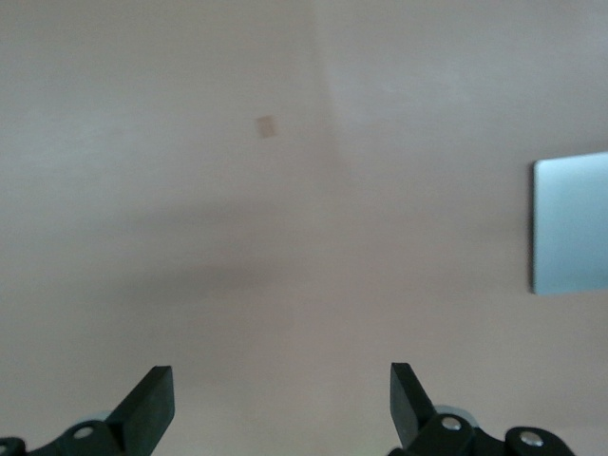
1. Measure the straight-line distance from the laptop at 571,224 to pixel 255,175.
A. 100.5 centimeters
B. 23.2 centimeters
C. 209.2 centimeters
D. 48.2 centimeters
D
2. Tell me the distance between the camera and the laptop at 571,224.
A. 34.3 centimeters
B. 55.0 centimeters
B
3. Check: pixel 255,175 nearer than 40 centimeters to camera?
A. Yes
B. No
B
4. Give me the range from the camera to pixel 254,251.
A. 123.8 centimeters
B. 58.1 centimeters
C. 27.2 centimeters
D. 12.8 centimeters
B
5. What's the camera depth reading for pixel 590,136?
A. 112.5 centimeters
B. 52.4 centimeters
B
